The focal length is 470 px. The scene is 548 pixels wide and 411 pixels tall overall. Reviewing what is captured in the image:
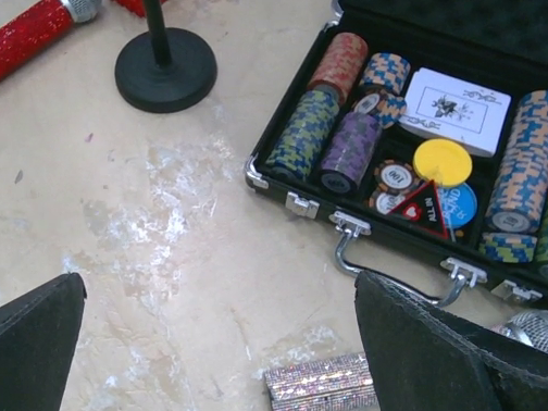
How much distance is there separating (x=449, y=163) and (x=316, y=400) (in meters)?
0.242

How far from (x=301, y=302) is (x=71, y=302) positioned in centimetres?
28.9

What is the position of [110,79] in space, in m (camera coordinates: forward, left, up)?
(0.501, 0.178, 0.136)

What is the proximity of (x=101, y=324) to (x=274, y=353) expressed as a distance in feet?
0.479

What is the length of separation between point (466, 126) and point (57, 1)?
44.0 centimetres

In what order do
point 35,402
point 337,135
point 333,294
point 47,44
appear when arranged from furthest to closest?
point 47,44, point 337,135, point 333,294, point 35,402

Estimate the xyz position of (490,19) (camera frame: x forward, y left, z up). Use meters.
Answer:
(0.474, -0.202, 0.175)

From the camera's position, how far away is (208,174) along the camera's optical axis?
0.453 m

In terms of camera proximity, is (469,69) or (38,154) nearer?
(38,154)

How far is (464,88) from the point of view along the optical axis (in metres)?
0.479

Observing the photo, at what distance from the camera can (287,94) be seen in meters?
0.458

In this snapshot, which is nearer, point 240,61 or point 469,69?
point 469,69

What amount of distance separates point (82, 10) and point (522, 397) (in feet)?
1.827

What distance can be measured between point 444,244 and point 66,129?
1.219 ft

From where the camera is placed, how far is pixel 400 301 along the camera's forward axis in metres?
0.118

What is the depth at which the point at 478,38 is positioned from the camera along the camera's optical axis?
0.488 m

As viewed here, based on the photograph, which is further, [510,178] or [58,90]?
[58,90]

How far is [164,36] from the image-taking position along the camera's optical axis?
0.457 meters

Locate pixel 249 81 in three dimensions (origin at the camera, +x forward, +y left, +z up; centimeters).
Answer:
(50.9, 2.8, 13.2)

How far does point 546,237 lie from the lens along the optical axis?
403mm

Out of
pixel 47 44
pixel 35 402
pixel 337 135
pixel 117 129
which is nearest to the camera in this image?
pixel 35 402

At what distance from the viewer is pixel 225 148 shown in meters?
0.467

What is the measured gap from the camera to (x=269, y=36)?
1.774ft
